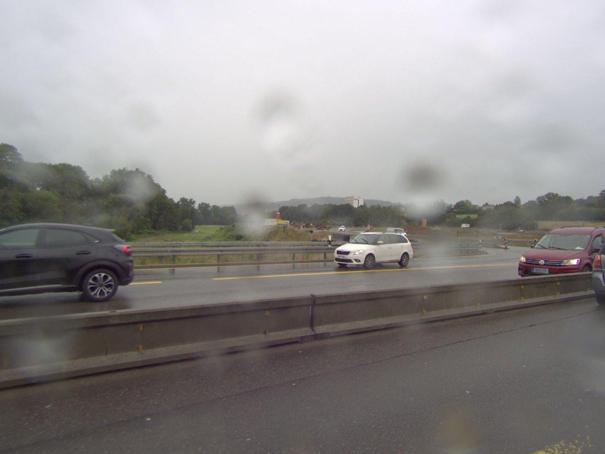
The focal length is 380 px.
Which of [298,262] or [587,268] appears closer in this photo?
[587,268]

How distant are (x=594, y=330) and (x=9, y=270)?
1101 centimetres

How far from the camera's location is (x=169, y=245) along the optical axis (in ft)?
50.0

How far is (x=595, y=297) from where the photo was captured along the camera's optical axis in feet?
25.3

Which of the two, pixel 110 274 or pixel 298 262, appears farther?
pixel 298 262

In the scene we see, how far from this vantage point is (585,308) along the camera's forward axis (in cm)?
855

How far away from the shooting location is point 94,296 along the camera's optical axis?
7582mm

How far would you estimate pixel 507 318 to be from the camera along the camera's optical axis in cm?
810

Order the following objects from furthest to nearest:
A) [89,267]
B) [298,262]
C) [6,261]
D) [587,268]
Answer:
1. [298,262]
2. [587,268]
3. [89,267]
4. [6,261]

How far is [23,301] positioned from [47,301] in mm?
401

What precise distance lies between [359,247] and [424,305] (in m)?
9.72

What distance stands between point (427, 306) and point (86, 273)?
6470mm

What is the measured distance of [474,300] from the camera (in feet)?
23.2

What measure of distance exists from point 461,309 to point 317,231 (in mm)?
61129

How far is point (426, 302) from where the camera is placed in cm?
648

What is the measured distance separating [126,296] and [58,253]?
4.93 ft

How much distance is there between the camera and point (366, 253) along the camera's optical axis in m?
16.1

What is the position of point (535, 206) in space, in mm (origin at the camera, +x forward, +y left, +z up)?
(12658, -7457, 629)

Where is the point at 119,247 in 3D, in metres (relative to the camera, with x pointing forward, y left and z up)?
(7.73, 3.81, -0.41)

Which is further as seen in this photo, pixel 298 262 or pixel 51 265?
pixel 298 262

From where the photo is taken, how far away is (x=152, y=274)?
7974 mm

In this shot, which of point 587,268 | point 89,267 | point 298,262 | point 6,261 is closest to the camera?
point 6,261

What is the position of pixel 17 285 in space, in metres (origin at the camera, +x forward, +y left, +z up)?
(6.68, 5.23, -1.02)
